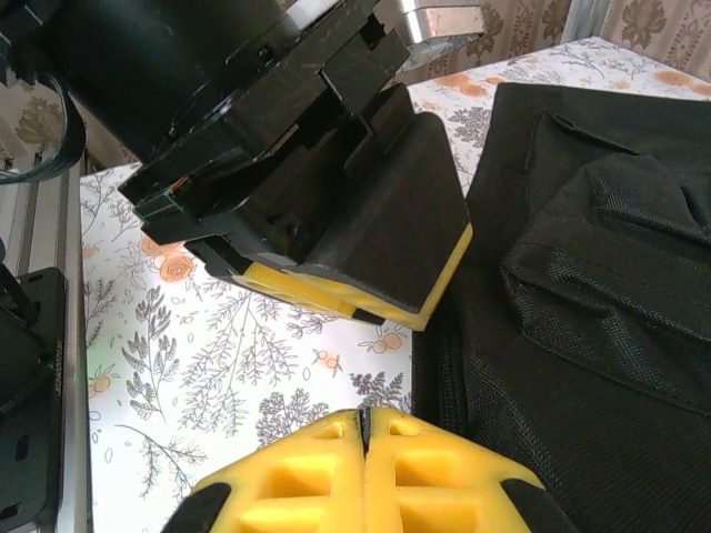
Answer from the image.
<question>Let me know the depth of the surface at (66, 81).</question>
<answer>roughly 9.3 cm</answer>
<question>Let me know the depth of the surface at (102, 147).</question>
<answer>roughly 51.0 cm</answer>
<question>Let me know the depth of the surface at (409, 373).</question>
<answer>roughly 27.6 cm</answer>
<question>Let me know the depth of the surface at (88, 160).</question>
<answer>roughly 50.7 cm</answer>
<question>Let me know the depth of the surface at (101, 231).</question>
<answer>roughly 38.7 cm</answer>
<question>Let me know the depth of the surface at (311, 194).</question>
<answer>roughly 10.7 cm</answer>
